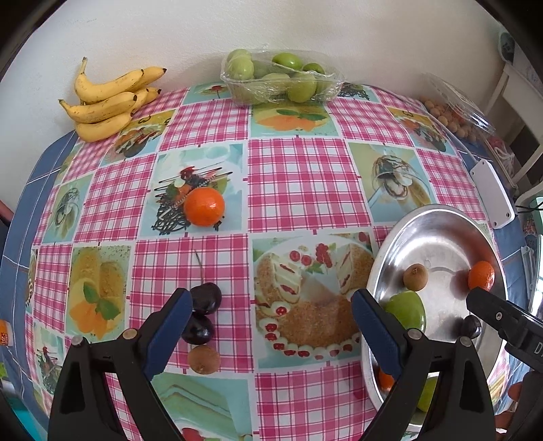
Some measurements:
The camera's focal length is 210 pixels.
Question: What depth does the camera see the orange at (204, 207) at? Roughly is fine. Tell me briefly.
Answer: I'd estimate 171 mm.

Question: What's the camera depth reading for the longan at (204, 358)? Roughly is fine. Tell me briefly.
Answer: Close to 130 mm.

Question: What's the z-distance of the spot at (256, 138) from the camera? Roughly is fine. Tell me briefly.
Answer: Approximately 242 mm.

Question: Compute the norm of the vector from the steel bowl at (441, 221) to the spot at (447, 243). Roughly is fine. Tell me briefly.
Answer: That's roughly 34 mm.

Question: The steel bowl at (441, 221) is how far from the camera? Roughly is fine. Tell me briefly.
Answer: 172 mm, roughly.

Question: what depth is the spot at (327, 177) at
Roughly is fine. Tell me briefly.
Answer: The spot at (327, 177) sits about 219 mm away.

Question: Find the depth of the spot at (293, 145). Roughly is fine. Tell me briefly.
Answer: Close to 237 mm.

